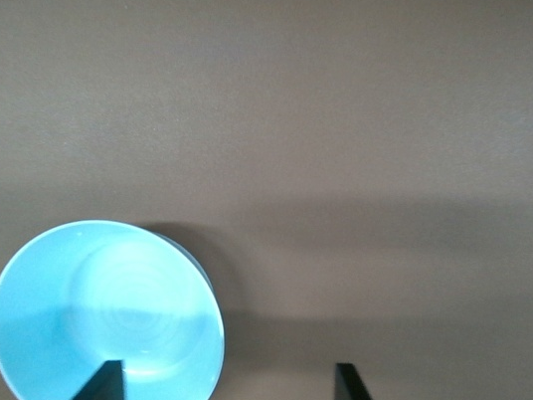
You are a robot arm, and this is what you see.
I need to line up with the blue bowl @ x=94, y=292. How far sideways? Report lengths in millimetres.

86 millimetres left, roughly.

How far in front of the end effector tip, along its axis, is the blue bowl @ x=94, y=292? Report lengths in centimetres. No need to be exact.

7 centimetres forward.

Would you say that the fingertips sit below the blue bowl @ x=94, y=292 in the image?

Yes.

